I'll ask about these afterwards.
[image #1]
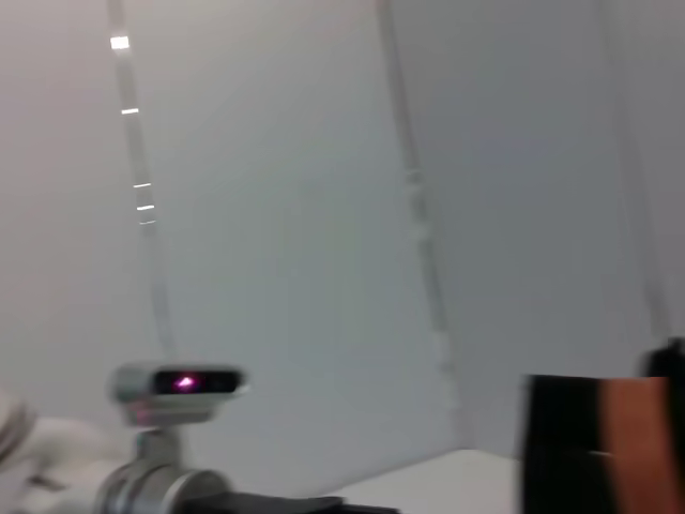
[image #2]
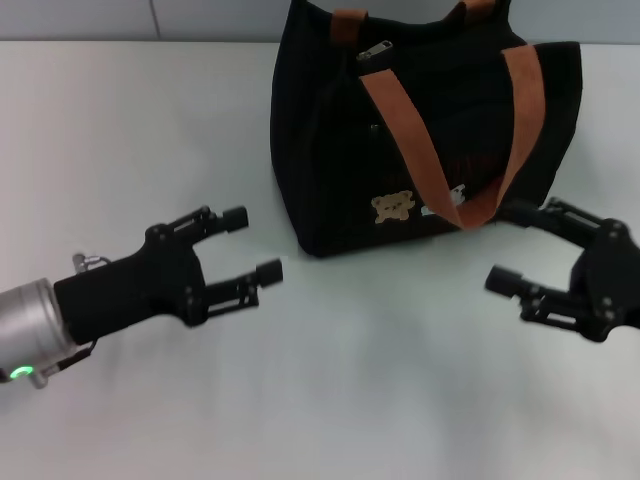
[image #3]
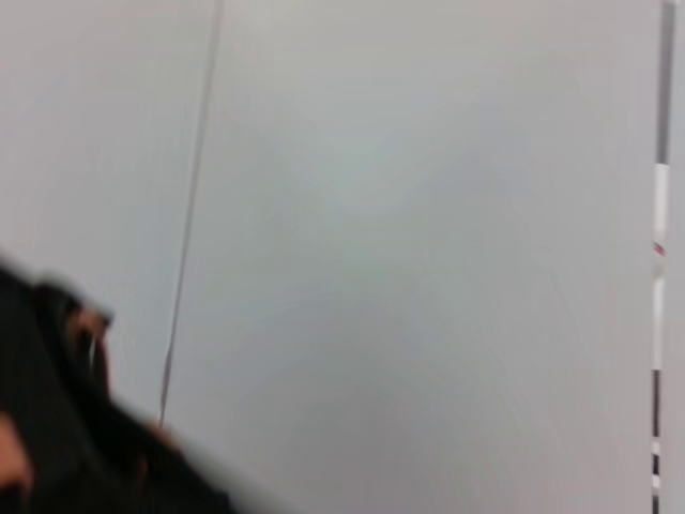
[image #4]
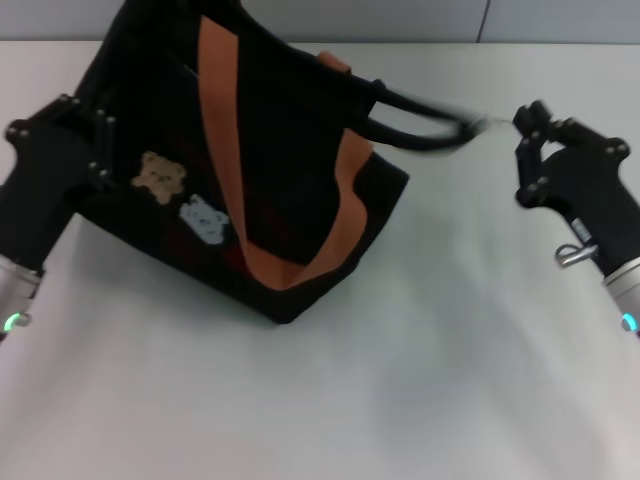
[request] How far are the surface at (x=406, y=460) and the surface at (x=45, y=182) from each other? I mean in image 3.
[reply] approx 0.455 metres
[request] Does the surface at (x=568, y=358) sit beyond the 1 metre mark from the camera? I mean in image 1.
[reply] no
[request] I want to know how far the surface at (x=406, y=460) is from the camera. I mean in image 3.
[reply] 0.485 metres from the camera.
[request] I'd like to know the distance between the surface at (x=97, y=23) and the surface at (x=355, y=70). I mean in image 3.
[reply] I get 0.301 metres.
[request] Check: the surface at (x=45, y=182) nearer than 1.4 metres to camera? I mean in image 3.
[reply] yes
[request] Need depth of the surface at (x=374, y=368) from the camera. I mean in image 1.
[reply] About 0.952 metres from the camera.
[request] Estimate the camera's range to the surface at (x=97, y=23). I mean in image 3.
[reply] Roughly 0.677 metres.
